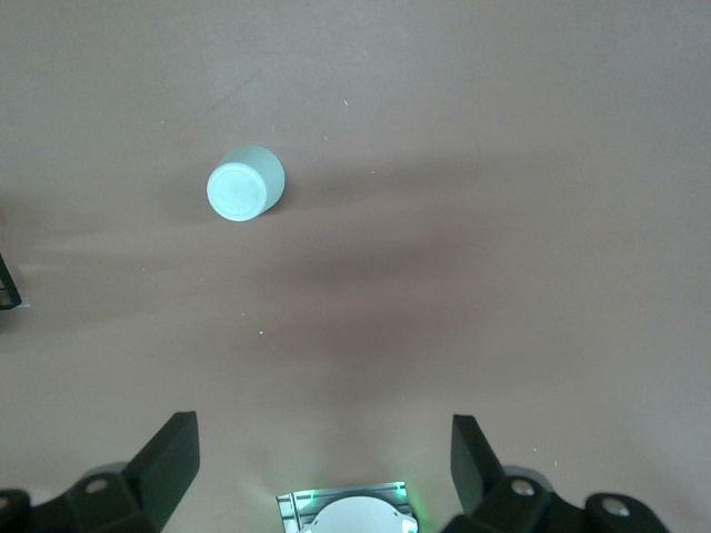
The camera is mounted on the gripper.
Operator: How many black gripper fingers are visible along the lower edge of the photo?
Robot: Two gripper fingers
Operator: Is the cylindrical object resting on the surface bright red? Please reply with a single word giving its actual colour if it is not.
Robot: Turquoise
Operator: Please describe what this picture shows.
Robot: The picture shows a pale blue-green cup-like object on a plain greyish-brown surface, with two black gripper fingers and a partly visible white and silver device at the lower edge and a small dark object at the left edge.
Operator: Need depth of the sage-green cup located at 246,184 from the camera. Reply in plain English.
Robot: From the viewpoint of this photo, the sage-green cup located at 246,184 is 0.403 m away.
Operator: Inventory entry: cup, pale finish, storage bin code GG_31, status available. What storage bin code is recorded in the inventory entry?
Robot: GG_31
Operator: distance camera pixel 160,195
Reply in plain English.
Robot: Seen from the camera, pixel 160,195 lies at a depth of 0.486 m.
